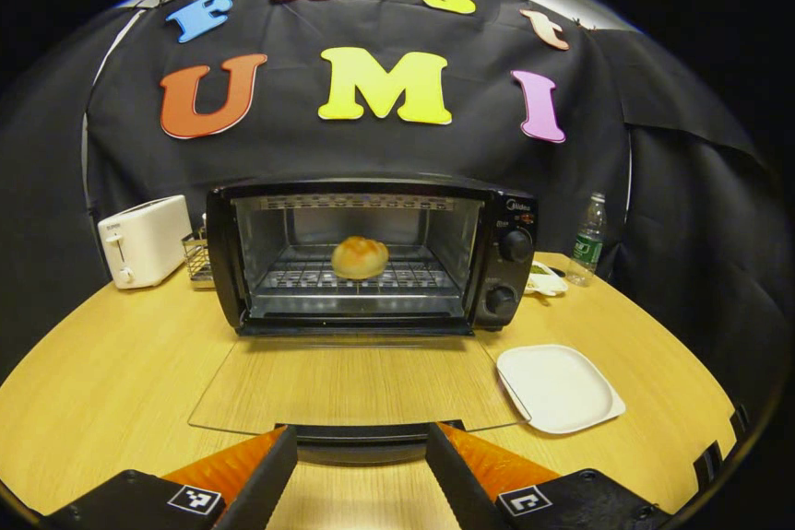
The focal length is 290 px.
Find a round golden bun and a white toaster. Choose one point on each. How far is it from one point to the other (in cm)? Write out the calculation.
Round golden bun: pixel (360, 254), depth ≈ 33.5 cm
White toaster: pixel (143, 231), depth ≈ 38.1 cm
Offset in the image plane ≈ 38.2 cm
Depth offset = 38.1 - 33.5 = 4.6 cm
Total distance = √(offset in the image plane² + depth offset²) = √(38.2² + 4.6²) = 38.5 cm
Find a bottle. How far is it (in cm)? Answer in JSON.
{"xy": [589, 238], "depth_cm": 42.0}
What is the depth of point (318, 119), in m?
0.553
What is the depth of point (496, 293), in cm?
29.1
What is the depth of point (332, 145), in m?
0.590
